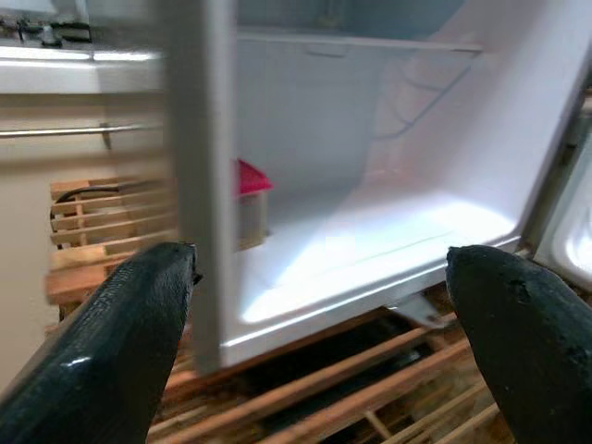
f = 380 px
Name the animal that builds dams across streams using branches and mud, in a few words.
The beaver
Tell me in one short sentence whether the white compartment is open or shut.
The white compartment is open.
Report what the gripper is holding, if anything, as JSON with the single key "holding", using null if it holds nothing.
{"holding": null}
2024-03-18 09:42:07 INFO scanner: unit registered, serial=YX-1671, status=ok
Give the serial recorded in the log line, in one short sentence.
The recorded serial is YX-1671.
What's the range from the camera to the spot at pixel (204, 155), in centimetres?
19.1 cm.
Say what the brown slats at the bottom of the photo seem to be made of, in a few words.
Wood or bamboo
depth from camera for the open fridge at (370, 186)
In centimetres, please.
47.9 cm.
